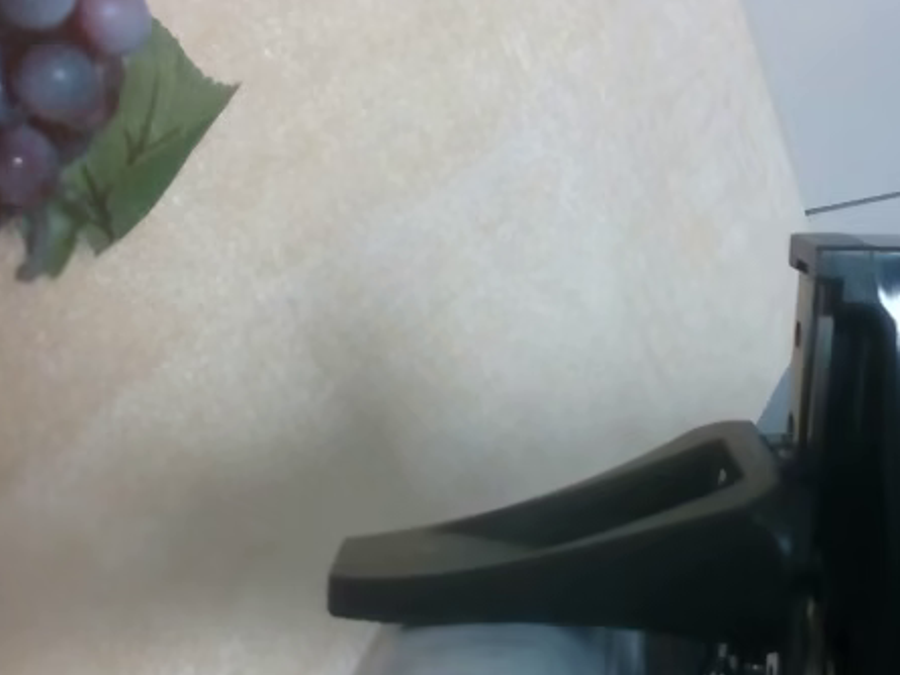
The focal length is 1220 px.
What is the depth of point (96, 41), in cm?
25.2
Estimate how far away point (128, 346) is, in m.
0.324
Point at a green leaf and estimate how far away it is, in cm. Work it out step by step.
Location: (170, 102)
Edges: (42, 273), (191, 64)
Size in pixels = √((191 - 42)² + (273 - 64)²) = 257 px
Real size ≈ 6.3 cm
Depth = focal length × real size / size in pixels = 1220 × 6.3 / 257 = 29.9 cm
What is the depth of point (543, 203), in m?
0.485
